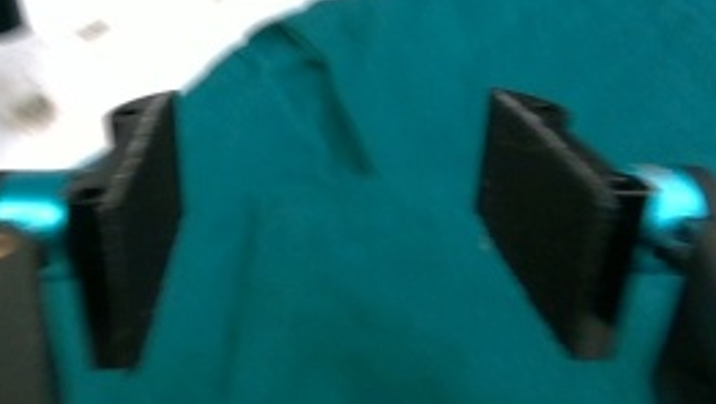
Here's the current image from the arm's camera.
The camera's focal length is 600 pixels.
### What's the camera's distance to the teal shirt seen at (550, 34)?
A: 39 cm
B: 24 cm
B

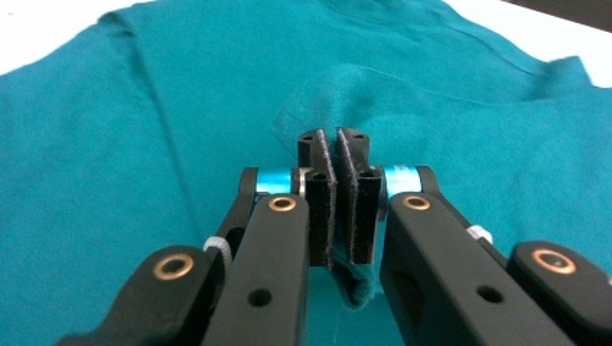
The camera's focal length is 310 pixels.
### What's the camera's distance to point (491, 35)?
A: 28 cm
B: 39 cm
C: 20 cm
A

